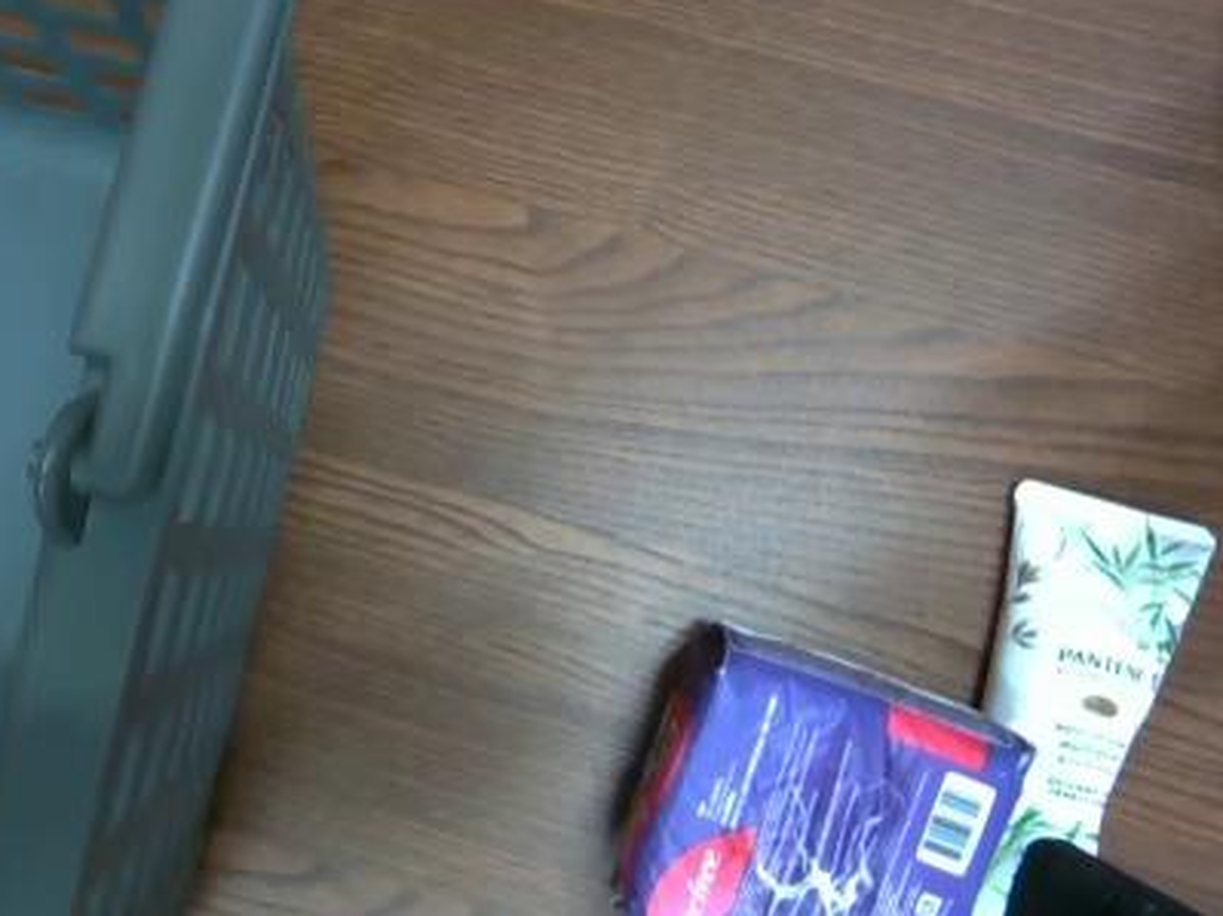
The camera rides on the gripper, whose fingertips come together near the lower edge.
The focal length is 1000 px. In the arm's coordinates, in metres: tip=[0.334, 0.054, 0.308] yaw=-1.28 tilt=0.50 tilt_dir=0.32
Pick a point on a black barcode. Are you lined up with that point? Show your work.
Black barcode: pixel (963, 804)
Spot straight below the gripper: (476, 662)
Gap right in the image ≈ 0.173 m
Gap up in the image ≈ -0.043 m
Image right, in the arm's axes = (cos(yaw), sin(yaw)) = (cos(-1.28), sin(-1.28)) = (0.287, -0.958)
Image up, in the arm's axes = (-sin(yaw), cos(yaw)) = (0.958, 0.287)
Move = gap right * image right + gap up * image up = 0.173 * (0.287, -0.958) + (-0.043) * (0.958, 0.287) = (0.008, -0.178) m
Target = tip + move = (0.334, 0.054) + (0.008, -0.178) = (0.342, -0.124) m
Distance to move = sqrt(0.008^2 + (-0.178)^2) = 0.178 m
Lined up (within 0.02 m)? 0.178 >= 0.02, so no
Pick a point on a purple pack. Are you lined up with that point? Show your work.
Purple pack: pixel (835, 782)
Spot straight below the gripper: (476, 662)
Gap right in the image ≈ 0.126 m
Gap up in the image ≈ -0.036 m
Image right, in the arm's axes = (cos(yaw), sin(yaw)) = (cos(-1.28), sin(-1.28)) = (0.287, -0.958)
Image up, in the arm's axes = (-sin(yaw), cos(yaw)) = (0.958, 0.287)
Move = gap right * image right + gap up * image up = 0.126 * (0.287, -0.958) + (-0.036) * (0.958, 0.287) = (0.002, -0.131) m
Target = tip + move = (0.334, 0.054) + (0.002, -0.131) = (0.336, -0.077) m
Distance to move = sqrt(0.002^2 + (-0.131)^2) = 0.131 m
Lined up (within 0.02 m)? 0.131 >= 0.02, so no
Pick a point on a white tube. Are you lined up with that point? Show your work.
White tube: pixel (1108, 565)
Spot straight below the gripper: (476, 662)
Gap right in the image ≈ 0.245 m
Gap up in the image ≈ 0.043 m
Image right, in the arm's axes = (cos(yaw), sin(yaw)) = (cos(-1.28), sin(-1.28)) = (0.287, -0.958)
Image up, in the arm's axes = (-sin(yaw), cos(yaw)) = (0.958, 0.287)
Move = gap right * image right + gap up * image up = 0.245 * (0.287, -0.958) + 0.043 * (0.958, 0.287) = (0.112, -0.222) m
Target = tip + move = (0.334, 0.054) + (0.112, -0.222) = (0.446, -0.168) m
Distance to move = sqrt(0.112^2 + (-0.222)^2) = 0.249 m
Lined up (within 0.02 m)? 0.249 >= 0.02, so no
